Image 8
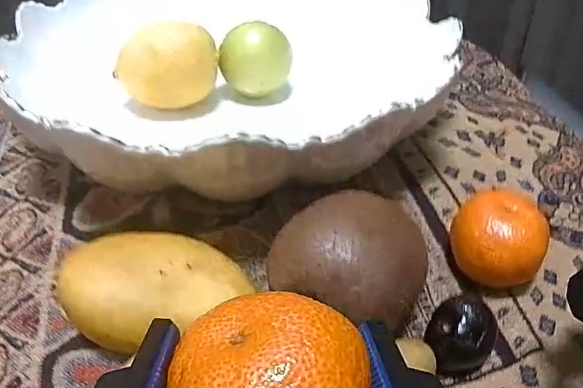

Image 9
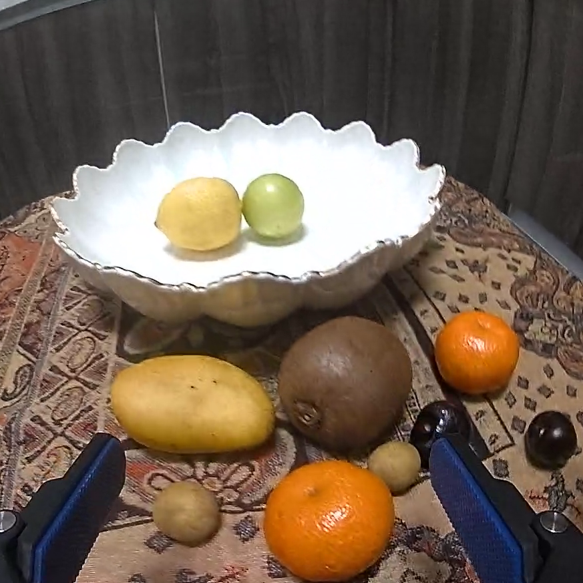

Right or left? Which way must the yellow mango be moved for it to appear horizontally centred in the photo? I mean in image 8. Right
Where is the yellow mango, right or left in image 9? Left
